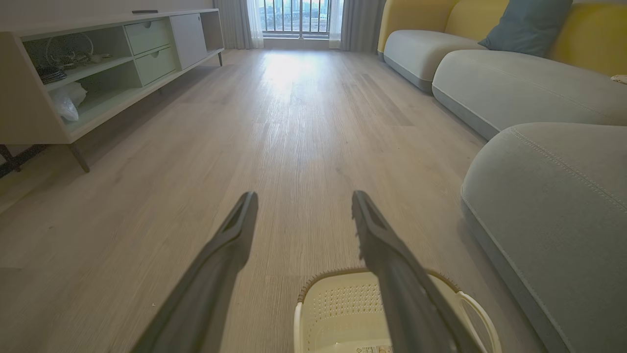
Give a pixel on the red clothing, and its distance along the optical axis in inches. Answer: I can't spot any red clothing.
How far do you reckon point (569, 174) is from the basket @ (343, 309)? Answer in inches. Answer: 19.4 in
